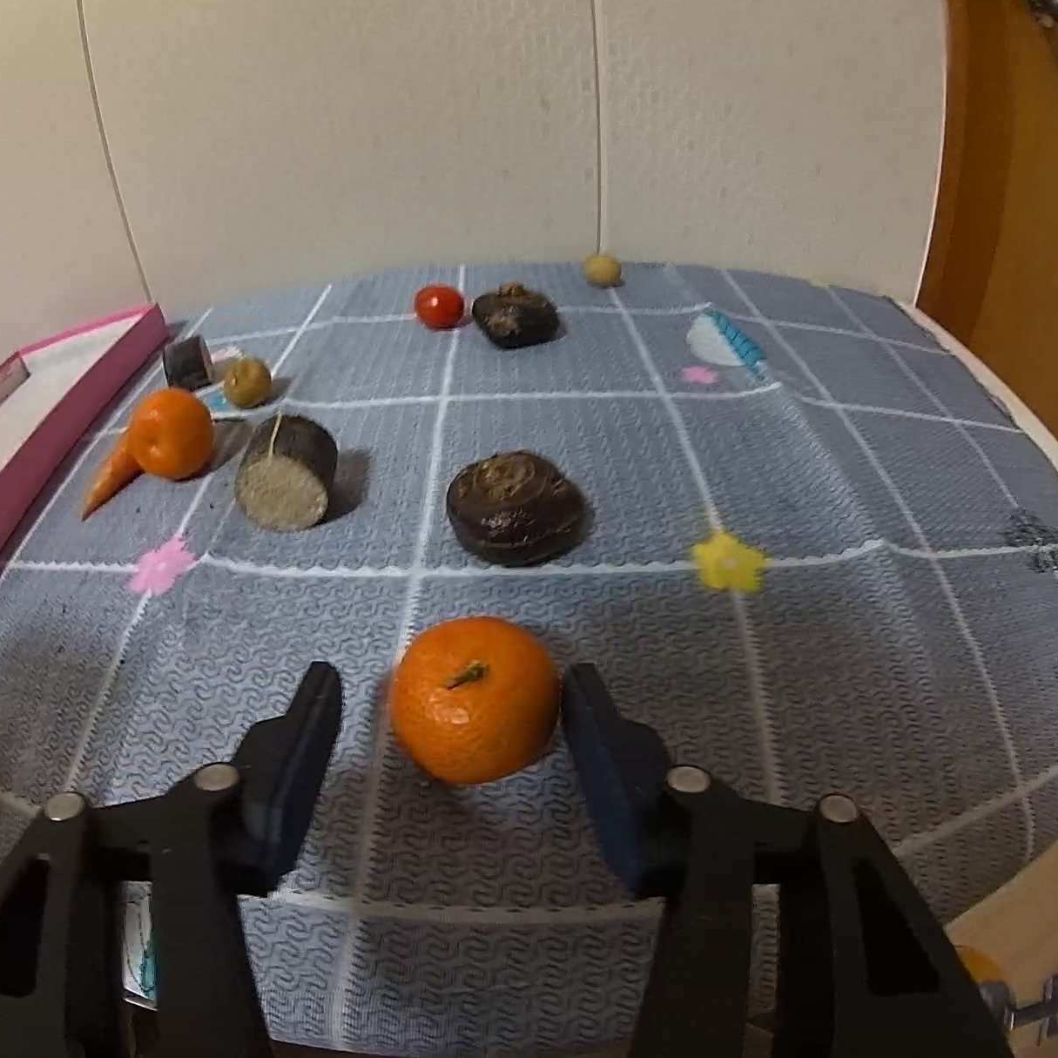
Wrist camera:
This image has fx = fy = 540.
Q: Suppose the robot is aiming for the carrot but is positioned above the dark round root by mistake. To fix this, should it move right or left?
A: left
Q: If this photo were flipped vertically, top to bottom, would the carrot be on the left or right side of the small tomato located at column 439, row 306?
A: left
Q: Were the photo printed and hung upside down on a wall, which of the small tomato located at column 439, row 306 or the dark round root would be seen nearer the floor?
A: the small tomato
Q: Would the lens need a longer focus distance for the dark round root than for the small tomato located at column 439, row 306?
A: no
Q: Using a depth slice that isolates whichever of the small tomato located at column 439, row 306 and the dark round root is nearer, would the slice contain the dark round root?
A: yes
